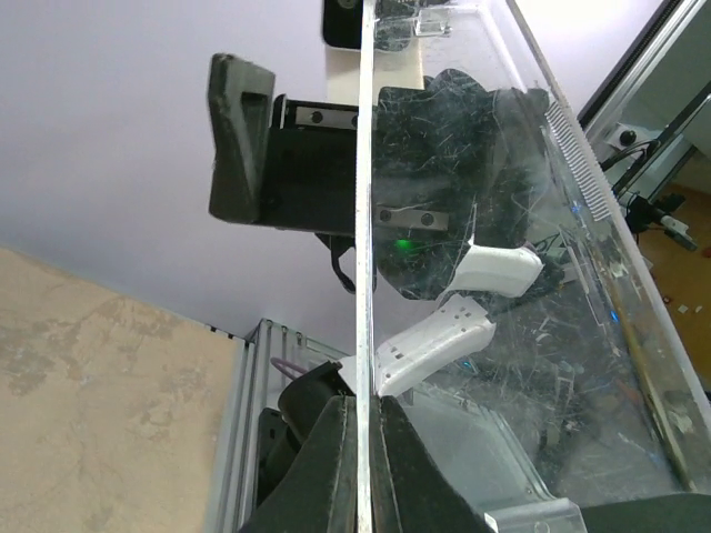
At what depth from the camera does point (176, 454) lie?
1.486 feet

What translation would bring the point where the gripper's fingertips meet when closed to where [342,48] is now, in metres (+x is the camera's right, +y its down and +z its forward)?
(-0.008, -0.142, 0.118)

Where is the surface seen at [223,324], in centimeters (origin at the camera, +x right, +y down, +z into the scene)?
(-23.2, 9.9, 75.4)

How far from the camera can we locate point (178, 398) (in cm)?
52.0

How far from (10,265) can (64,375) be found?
0.653 feet

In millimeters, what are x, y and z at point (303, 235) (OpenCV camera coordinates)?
(-87, -52, 709)

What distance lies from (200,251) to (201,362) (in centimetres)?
18.6

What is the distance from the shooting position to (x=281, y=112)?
0.673 ft

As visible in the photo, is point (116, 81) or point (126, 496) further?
point (116, 81)

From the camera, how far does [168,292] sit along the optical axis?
705 millimetres

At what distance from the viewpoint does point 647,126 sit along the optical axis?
0.80 metres

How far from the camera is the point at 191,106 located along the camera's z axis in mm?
602

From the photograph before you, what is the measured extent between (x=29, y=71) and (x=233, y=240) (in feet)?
1.11

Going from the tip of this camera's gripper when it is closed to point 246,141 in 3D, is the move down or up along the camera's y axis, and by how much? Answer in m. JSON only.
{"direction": "up", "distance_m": 0.079}

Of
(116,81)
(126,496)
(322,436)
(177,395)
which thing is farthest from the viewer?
(116,81)

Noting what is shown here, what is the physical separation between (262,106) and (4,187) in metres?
0.63

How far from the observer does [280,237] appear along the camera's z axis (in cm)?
70.4

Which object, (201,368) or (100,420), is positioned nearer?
(100,420)

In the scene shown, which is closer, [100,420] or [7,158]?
[100,420]

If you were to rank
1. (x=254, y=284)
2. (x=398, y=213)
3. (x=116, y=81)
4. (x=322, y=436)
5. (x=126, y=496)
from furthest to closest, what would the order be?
1. (x=254, y=284)
2. (x=116, y=81)
3. (x=126, y=496)
4. (x=398, y=213)
5. (x=322, y=436)

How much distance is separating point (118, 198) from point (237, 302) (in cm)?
24.3

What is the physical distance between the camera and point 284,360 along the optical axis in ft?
2.32

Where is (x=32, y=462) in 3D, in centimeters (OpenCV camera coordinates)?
(-28.0, 16.8, 37.0)

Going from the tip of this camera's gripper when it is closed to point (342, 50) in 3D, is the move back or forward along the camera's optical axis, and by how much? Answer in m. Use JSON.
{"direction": "forward", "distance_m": 0.123}

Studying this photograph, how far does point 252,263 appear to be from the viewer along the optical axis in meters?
0.72

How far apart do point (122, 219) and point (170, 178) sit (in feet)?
0.32

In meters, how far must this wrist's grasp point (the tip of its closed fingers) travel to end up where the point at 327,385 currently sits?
0.36
